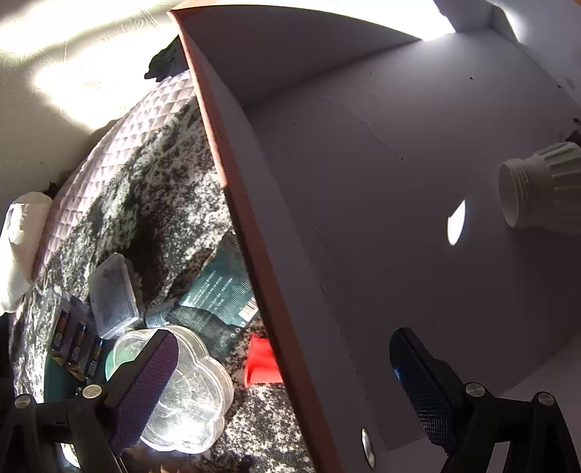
- pixel column 368, row 51 depth estimate: 22.9 centimetres.
- more remote of pixel column 310, row 186 and pixel column 122, row 80: Pixel column 122, row 80.
- range to pixel column 351, row 101: 23.1 centimetres.
- depth to pixel column 205, row 395: 17.5 centimetres.
- pixel column 337, row 79 range from camera: 24.2 centimetres.
- depth to pixel column 332, row 281: 18.8 centimetres.
- distance pixel column 368, row 51 to pixel column 332, row 281: 24.8 centimetres.
